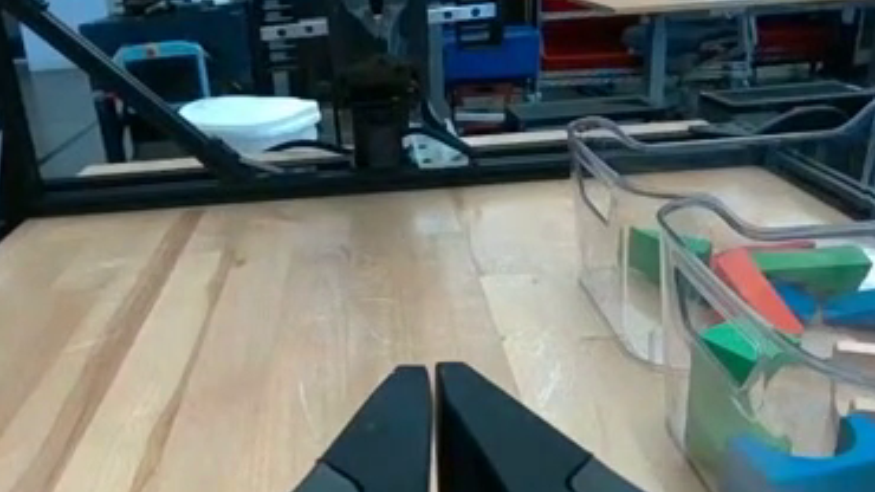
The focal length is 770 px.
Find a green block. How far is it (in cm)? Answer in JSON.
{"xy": [720, 422], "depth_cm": 31.8}
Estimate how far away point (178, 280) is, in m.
0.582
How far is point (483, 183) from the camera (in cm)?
73.4
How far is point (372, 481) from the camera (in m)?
0.071
